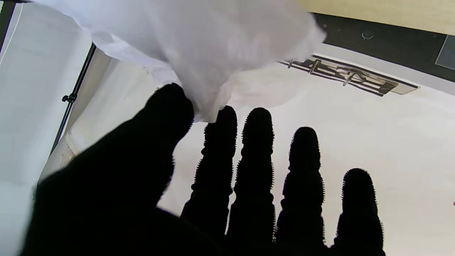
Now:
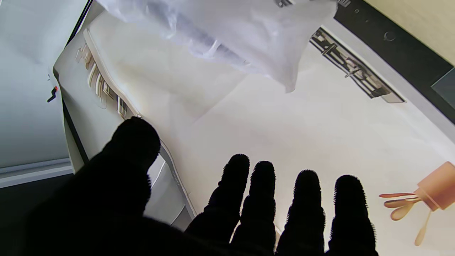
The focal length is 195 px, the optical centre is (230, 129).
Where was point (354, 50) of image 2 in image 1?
[340, 58]
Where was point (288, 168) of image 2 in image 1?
[329, 205]
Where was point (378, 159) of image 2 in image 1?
[427, 157]
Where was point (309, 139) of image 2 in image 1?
[338, 161]
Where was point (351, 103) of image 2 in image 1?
[364, 108]
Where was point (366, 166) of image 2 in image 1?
[419, 171]
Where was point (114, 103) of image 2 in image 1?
hidden
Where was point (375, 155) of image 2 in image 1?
[421, 154]
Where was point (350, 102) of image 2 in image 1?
[362, 107]
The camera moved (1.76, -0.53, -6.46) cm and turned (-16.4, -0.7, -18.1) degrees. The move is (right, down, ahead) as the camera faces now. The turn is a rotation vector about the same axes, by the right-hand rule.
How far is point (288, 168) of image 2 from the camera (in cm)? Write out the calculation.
In image 1: (329, 205)
Lens distortion: small
Corrected for the turn = (329, 205) rotated by (16.4, 0.7, 18.1) degrees = (306, 171)
Shift in x = 306 - 288 = 18 px
Pixels from centre = 306 - 230 = 76 px
Depth = (focal length * move right - pixels from centre * move ahead) / shift = (195 * 1.76 - 76 * (-6.46)) / 18 = (343.2 - (-490.96)) / 18 = 834.16 / 18 = 46.3 cm
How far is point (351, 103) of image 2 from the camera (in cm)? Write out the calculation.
In image 1: (364, 108)
Lens distortion: small
Corrected for the turn = (364, 108) rotated by (16.4, 0.7, 18.1) degrees = (382, 96)
Shift in x = 382 - 351 = 31 px
Pixels from centre = 382 - 230 = 152 px
Depth = (focal length * move right - pixels from centre * move ahead) / shift = (195 * 1.76 - 152 * (-6.46)) / 31 = (343.2 - (-981.92)) / 31 = 1325.12 / 31 = 42.7 cm
